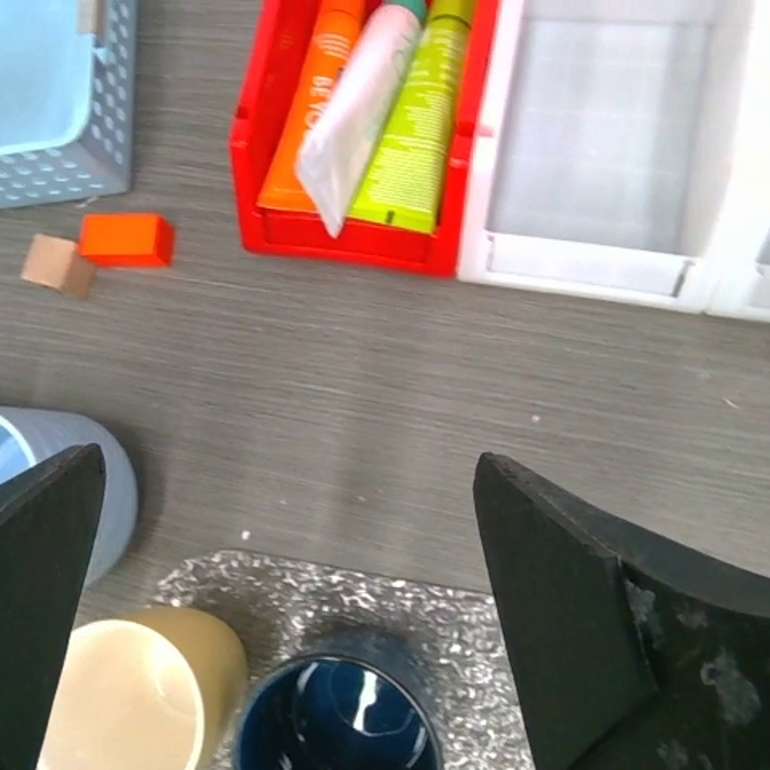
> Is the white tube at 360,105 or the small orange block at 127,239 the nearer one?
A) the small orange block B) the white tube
B
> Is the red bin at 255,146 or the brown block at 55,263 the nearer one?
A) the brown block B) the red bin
B
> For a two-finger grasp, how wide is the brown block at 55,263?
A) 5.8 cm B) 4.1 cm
B
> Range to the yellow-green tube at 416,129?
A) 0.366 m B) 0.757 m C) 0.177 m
A
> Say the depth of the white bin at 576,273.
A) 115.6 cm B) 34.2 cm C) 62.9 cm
B
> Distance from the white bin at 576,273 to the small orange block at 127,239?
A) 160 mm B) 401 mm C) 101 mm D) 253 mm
D
